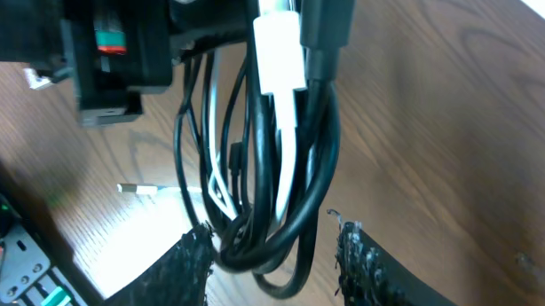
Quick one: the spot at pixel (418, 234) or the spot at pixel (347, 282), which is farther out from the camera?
the spot at pixel (418, 234)
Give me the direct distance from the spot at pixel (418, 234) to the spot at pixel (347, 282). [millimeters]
357 millimeters
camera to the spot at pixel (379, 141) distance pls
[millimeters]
405 millimeters
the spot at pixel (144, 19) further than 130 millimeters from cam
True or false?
false
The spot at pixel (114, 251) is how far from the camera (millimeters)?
379 millimeters
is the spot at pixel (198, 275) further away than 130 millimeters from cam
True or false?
false
